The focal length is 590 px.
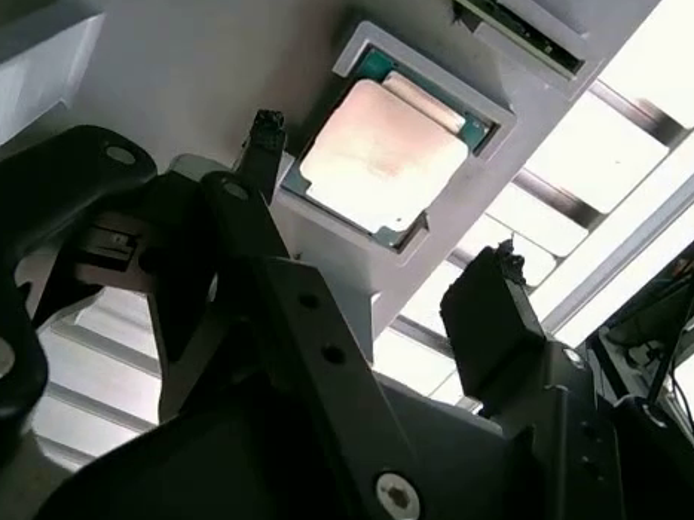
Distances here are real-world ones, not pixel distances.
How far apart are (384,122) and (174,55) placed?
0.228 feet

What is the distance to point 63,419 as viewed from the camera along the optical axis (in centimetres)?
28.4

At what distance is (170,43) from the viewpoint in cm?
18.1

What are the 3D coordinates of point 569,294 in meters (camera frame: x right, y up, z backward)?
(0.092, -0.014, -0.245)

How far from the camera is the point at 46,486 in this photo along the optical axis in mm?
61

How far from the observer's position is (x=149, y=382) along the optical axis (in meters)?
0.271

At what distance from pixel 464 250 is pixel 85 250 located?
0.162 meters

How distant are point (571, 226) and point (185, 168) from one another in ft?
0.526

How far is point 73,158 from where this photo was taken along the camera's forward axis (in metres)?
0.095

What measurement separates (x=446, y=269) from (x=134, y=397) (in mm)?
157

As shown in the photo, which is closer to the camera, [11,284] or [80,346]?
[11,284]

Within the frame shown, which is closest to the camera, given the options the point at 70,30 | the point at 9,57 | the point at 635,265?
the point at 9,57

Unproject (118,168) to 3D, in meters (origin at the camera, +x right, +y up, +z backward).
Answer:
(-0.039, 0.015, -0.098)

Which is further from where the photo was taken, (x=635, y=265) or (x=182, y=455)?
(x=635, y=265)

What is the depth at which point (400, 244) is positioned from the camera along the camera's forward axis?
209 millimetres

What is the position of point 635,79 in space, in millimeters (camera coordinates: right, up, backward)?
(95, 60, -194)

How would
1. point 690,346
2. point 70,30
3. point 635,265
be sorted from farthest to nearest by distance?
point 690,346
point 635,265
point 70,30

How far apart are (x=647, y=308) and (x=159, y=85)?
1.284 metres

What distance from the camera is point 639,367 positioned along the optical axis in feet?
4.453

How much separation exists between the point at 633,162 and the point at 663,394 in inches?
44.84

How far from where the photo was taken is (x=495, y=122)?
0.602ft

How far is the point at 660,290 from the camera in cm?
124.4

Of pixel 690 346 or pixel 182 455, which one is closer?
pixel 182 455
